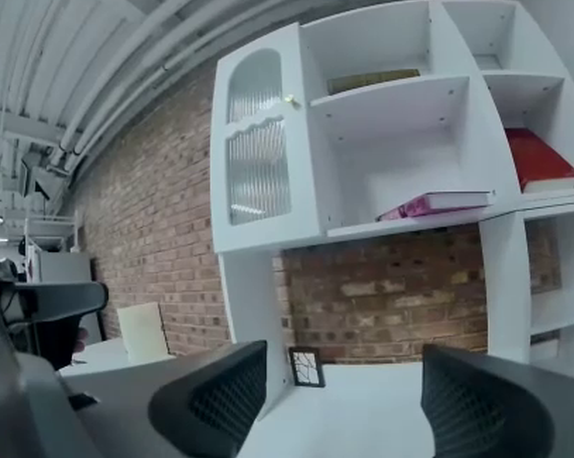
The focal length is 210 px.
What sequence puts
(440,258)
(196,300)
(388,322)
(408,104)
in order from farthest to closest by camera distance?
1. (196,300)
2. (388,322)
3. (440,258)
4. (408,104)

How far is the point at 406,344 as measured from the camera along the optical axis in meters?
0.59

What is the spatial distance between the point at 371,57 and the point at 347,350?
1.08 metres

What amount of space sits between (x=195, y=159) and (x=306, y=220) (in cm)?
94.5

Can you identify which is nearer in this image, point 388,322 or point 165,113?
point 388,322

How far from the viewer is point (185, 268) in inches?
44.04

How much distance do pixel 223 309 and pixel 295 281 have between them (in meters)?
0.41

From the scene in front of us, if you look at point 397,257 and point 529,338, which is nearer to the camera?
point 529,338

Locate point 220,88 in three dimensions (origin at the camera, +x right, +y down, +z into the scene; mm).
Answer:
(-225, -438, 623)

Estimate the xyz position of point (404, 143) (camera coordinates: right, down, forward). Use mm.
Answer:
(358, -284, 586)

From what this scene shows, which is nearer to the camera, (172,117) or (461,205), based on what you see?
(461,205)

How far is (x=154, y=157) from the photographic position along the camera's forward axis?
1.36 meters

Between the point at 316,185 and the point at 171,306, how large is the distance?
116.4 cm

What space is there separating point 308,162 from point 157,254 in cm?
119.5

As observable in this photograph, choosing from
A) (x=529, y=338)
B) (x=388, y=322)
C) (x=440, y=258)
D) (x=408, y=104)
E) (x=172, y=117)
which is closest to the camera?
(x=529, y=338)

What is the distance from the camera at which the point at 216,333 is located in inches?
39.37

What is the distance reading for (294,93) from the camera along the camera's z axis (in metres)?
0.49

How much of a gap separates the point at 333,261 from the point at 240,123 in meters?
0.53

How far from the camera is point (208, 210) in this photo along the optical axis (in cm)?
105.5

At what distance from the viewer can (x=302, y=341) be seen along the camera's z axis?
2.562 feet

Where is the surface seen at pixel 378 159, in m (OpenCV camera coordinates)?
(0.284, -0.227, 0.623)

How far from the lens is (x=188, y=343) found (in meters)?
1.11

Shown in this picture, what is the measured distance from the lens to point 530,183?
10.44 inches
